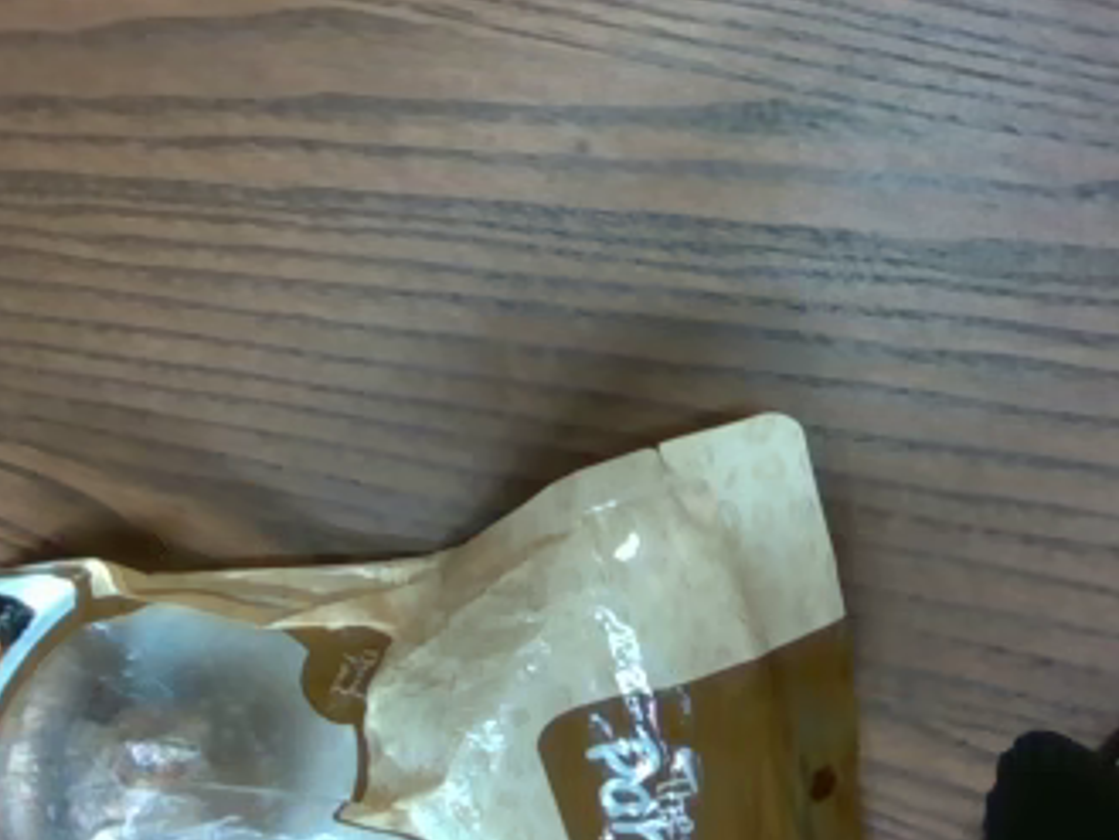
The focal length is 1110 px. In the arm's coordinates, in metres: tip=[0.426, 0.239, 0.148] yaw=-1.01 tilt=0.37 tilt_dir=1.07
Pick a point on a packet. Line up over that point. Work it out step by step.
Packet: pixel (460, 770)
Where the gripper would land: (581, 493)
Error right in the image: about -0.022 m
Error up in the image: about -0.055 m
Image right, in the arm's axes = (cos(yaw), sin(yaw)) = (cos(-1.01), sin(-1.01)) = (0.532, -0.847)
Image up, in the arm's axes = (-sin(yaw), cos(yaw)) = (0.847, 0.532)
Move = error right * image right + error up * image up = -0.022 * (0.532, -0.847) + (-0.055) * (0.847, 0.532) = (-0.058, -0.011) m
Goal = tip + move = (0.426, 0.239) + (-0.058, -0.011) = (0.368, 0.228) m
Length of the move = sqrt((-0.058)^2 + (-0.011)^2) = 0.059 m
Lined up before moving (within 0.02 m)? 0.059 >= 0.02, so no
